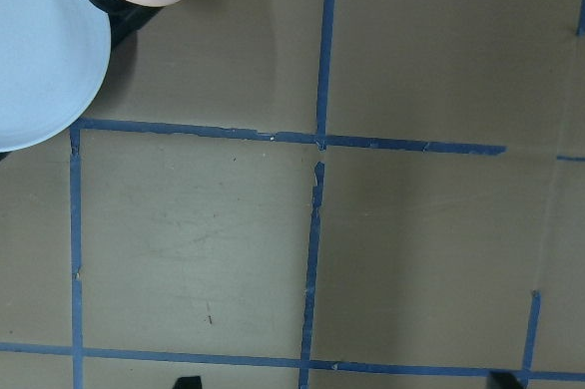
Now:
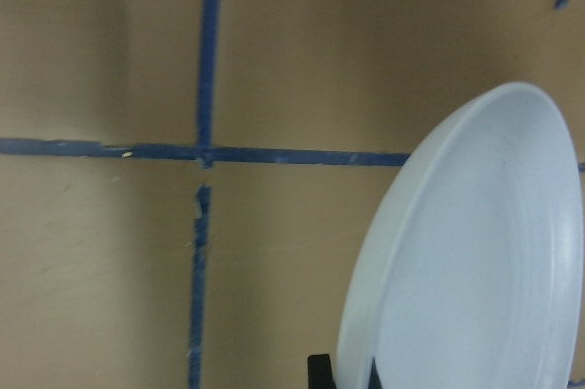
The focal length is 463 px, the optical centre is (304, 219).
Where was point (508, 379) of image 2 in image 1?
out of view
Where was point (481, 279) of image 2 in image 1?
out of view
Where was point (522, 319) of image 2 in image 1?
out of view
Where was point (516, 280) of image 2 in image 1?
out of view
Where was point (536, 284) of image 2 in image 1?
out of view
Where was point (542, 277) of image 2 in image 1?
out of view
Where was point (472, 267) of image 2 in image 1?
out of view
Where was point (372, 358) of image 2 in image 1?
moved
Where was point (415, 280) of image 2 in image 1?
out of view
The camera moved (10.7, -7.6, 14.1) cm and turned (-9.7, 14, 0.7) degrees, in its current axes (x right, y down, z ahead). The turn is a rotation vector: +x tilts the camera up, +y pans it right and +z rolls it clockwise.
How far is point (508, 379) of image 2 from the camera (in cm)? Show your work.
Match in image 1: out of view, so can't triangulate
Depth ≈ 25.2 cm
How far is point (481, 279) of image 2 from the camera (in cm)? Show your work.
Match in image 1: out of view, so can't triangulate
Depth ≈ 22.5 cm
